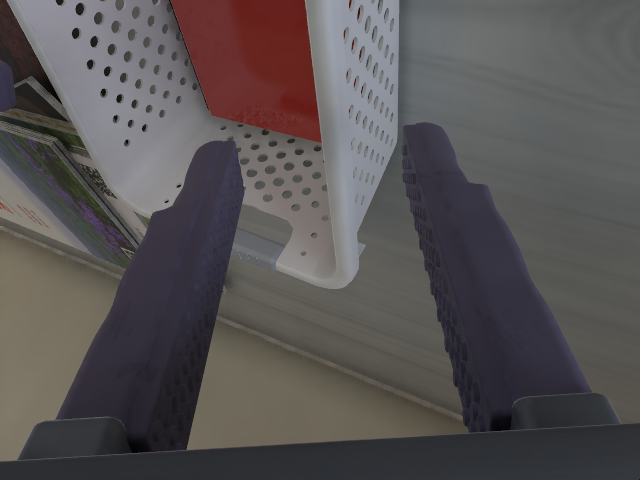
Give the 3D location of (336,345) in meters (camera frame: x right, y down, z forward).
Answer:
(0.016, 0.103, 0.571)

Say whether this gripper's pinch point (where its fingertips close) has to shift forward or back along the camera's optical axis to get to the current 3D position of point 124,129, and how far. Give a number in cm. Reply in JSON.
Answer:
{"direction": "forward", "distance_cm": 15.9}

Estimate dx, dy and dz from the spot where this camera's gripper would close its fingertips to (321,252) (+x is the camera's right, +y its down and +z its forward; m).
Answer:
(0.000, 0.029, 0.139)

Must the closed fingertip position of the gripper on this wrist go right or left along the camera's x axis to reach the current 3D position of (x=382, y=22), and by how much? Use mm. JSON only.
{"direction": "right", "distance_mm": 26}

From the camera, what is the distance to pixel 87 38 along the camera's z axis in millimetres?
284

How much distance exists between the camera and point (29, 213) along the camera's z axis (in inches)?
23.84

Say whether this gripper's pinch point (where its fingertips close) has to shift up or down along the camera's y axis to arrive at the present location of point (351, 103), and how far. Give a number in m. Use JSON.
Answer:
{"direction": "up", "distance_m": 0.032}

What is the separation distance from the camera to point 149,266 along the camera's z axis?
113mm

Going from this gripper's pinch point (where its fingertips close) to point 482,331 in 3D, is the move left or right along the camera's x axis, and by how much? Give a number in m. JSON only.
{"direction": "right", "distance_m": 0.025}

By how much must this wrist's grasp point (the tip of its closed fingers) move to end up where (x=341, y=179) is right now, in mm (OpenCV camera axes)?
(8, -1, 62)

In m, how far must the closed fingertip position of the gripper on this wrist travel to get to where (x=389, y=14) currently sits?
0.115

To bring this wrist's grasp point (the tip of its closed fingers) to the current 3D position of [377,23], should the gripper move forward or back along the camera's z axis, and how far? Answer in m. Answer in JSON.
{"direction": "forward", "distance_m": 0.072}

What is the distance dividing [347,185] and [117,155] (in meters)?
0.159

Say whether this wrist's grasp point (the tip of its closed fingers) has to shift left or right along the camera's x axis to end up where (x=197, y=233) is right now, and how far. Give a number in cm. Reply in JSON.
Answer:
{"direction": "left", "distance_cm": 2.6}

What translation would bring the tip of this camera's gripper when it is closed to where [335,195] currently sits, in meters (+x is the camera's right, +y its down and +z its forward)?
(0.006, 0.005, 0.070)

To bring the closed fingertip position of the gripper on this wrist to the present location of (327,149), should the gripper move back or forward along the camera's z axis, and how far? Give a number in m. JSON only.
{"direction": "forward", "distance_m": 0.052}

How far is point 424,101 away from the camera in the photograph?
0.978ft

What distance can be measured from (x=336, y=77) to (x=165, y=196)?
0.180 meters

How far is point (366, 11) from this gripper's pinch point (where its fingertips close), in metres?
0.087

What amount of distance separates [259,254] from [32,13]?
0.151m
